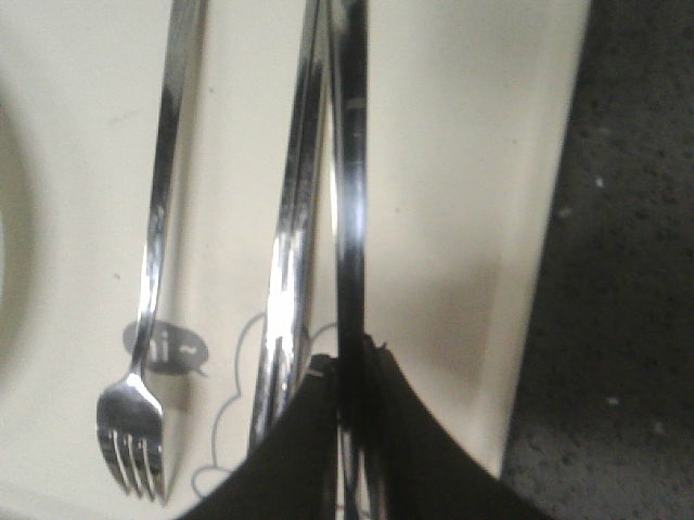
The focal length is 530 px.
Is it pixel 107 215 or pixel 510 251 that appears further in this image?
pixel 107 215

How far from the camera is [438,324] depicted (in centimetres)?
16.3

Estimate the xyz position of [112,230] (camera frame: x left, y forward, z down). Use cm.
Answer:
(7.9, 18.4, -0.6)

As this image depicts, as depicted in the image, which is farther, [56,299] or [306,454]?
[56,299]

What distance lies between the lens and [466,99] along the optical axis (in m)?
0.16

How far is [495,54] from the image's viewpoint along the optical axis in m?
0.15

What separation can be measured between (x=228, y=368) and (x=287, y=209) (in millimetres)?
58

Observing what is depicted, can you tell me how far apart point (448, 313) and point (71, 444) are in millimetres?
145

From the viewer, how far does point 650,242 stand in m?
0.15

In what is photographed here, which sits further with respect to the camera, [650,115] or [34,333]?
[34,333]

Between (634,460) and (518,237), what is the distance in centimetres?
7.3

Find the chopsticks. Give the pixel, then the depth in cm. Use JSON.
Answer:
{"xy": [292, 238], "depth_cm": 17.1}

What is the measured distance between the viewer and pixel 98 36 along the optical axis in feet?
0.59

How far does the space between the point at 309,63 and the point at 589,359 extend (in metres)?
0.12

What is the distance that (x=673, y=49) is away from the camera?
146 mm

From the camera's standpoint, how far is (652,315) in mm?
152

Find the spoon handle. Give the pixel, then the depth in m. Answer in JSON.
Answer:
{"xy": [349, 195], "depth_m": 0.115}

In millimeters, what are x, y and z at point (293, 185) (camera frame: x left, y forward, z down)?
(16, 169, -20)

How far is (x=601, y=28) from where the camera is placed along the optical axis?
0.15m
